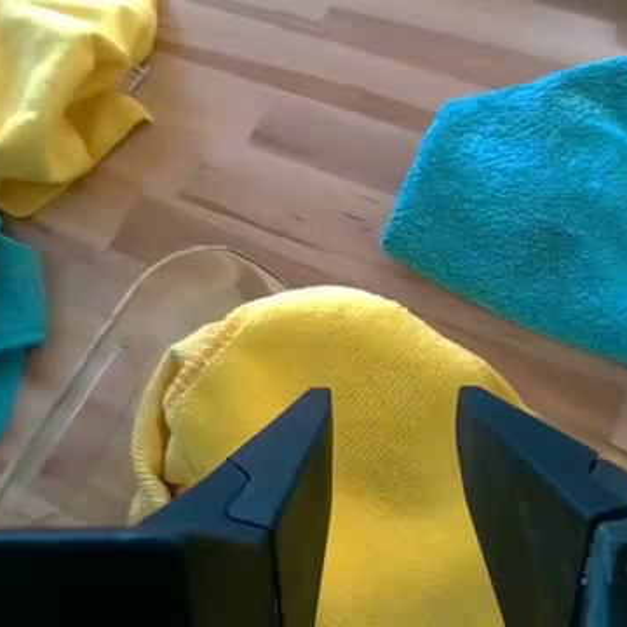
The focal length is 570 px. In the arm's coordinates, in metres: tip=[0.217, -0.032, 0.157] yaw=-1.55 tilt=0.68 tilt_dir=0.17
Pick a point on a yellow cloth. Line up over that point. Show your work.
Yellow cloth: at (356, 399)
Going straight down, the gripper lands at: (409, 443)
Offset right in the picture ≈ -0.016 m
Offset up in the picture ≈ 0.012 m
Picture right, in the arm's axes = (cos(yaw), sin(yaw)) = (cos(-1.55), sin(-1.55)) = (0.021, -1.000)
Picture up, in the arm's axes = (-sin(yaw), cos(yaw)) = (1.000, 0.021)
Move = offset right × picture right + offset up × picture up = -0.016 × (0.021, -1.000) + 0.012 × (1.000, 0.021) = (0.012, 0.016) m
New position = tip + move = (0.217, -0.032) + (0.012, 0.016) = (0.229, -0.016) m
Distance to move = √(0.012² + 0.016²) = 0.02000 m
Lined up before moving (within 0.02 m)? 0.02000 ≥ 0.02, so no
